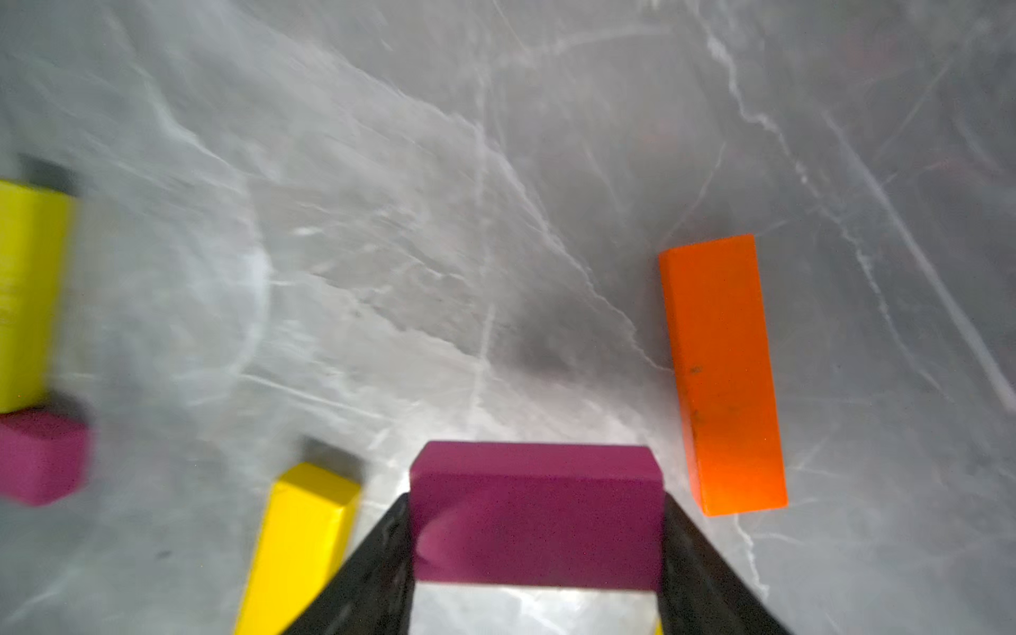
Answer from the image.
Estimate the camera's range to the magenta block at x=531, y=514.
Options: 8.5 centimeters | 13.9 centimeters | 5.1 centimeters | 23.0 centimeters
8.5 centimeters
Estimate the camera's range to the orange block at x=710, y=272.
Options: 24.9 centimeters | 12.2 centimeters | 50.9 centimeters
12.2 centimeters
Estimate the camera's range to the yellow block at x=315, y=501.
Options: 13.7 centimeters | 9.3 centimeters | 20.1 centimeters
13.7 centimeters
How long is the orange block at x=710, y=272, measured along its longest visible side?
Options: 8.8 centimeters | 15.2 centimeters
8.8 centimeters
